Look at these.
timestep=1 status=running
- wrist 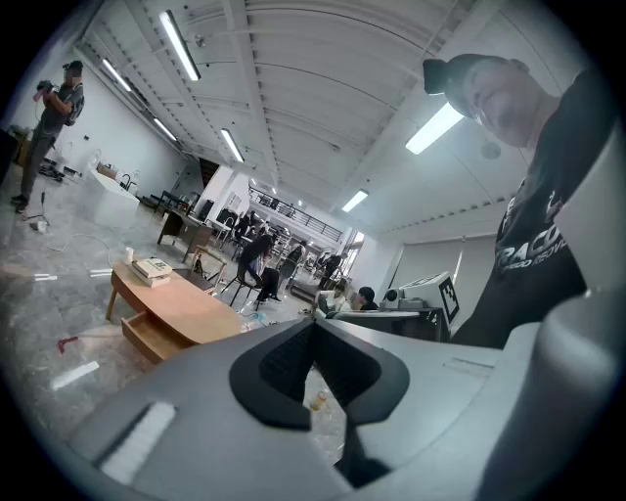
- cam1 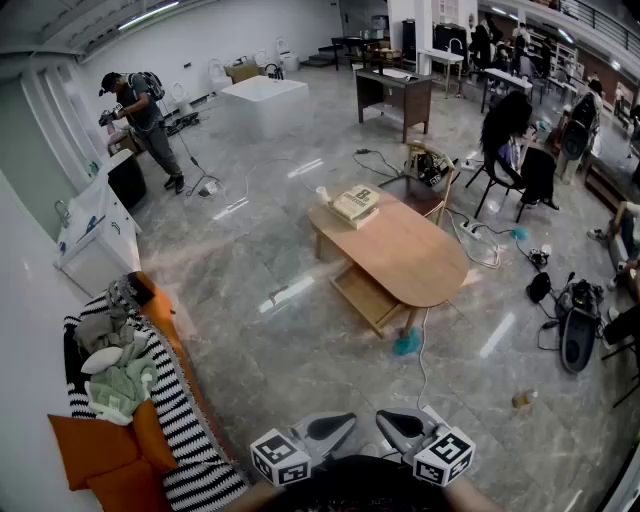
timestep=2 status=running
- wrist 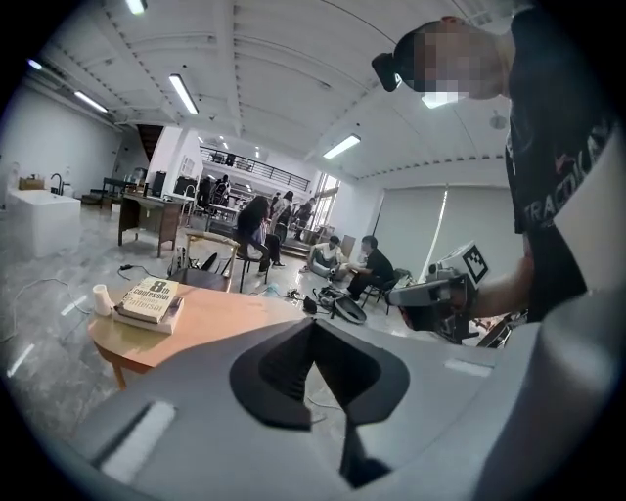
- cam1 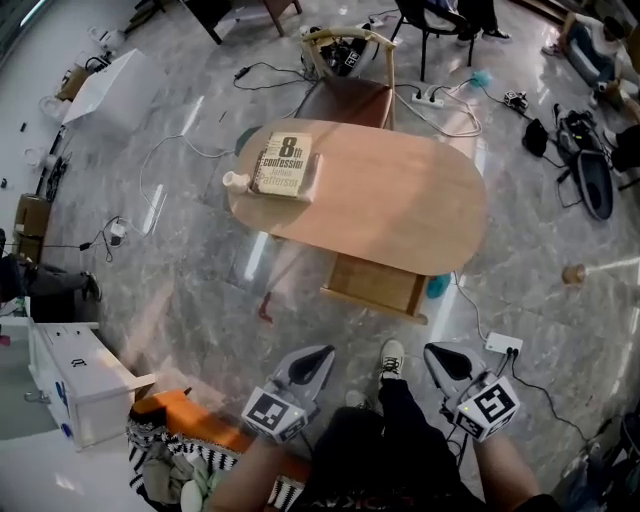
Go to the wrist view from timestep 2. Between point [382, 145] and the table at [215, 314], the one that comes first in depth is the table at [215, 314].
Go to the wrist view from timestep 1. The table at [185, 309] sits 0.69 m from the camera.
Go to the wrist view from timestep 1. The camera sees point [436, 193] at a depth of 1.94 m.
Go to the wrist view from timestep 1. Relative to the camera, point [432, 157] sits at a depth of 1.43 m.
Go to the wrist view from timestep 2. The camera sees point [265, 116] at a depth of 2.44 m.
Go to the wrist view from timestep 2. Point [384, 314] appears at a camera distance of 2.13 m.
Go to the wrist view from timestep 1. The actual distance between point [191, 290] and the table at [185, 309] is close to 0.27 m.
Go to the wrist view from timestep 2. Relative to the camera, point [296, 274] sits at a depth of 2.76 m.
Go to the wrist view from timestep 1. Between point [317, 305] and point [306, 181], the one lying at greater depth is point [306, 181].
